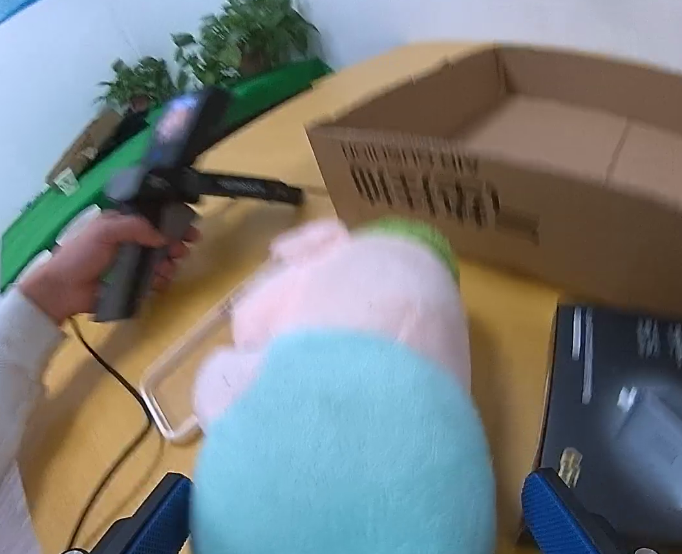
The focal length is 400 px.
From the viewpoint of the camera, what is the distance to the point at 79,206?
2.763 feet

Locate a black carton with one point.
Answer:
[656,426]

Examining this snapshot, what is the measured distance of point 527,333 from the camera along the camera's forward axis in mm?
191

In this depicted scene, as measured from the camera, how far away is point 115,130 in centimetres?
123.1

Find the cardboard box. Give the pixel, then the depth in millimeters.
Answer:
(585, 194), 169 millimeters

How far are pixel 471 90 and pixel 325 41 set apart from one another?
98.9cm

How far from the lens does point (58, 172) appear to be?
3.919 ft

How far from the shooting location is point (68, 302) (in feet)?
0.885

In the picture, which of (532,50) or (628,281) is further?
(532,50)

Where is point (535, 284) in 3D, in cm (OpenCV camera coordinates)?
(11.4, 0.1, 21.6)

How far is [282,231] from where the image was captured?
1.115 ft

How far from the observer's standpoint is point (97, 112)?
70.81 inches

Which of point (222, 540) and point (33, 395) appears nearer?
point (222, 540)

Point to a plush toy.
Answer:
[346,459]

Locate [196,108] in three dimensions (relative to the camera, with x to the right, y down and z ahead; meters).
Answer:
(-0.117, -0.143, 0.294)

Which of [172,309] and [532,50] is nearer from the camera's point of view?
[172,309]

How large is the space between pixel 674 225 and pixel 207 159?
0.602 m

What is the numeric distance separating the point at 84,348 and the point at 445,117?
16.31 inches

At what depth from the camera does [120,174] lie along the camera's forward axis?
0.296m

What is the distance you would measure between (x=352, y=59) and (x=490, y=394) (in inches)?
49.45
